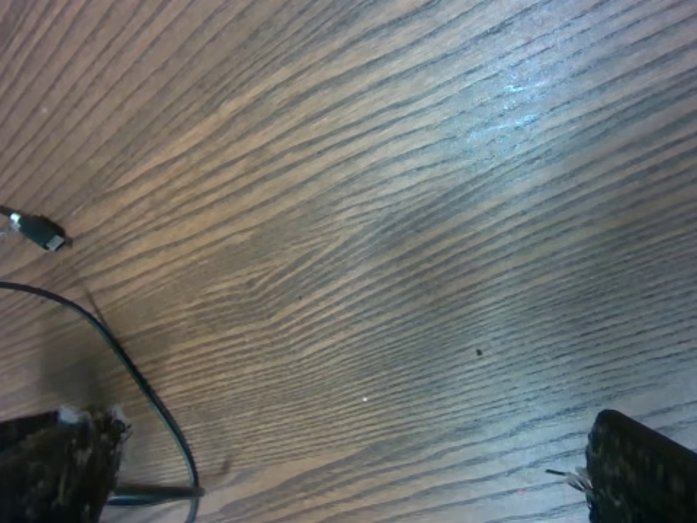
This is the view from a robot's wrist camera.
Find the depth of the point at (29,289).
Answer: about 29.1 centimeters
Report the depth value at the point at (670,406).
Answer: about 15.9 centimeters
The point at (447,493) vs the point at (532,115), which is nearer the lens?
Answer: the point at (532,115)
Could you estimate how much farther the point at (334,207) is from the camera than the point at (630,22)?
Answer: about 5.5 centimeters
What's the length of the vector from the point at (670,406) to the point at (532,115)?
Answer: about 11.1 centimeters
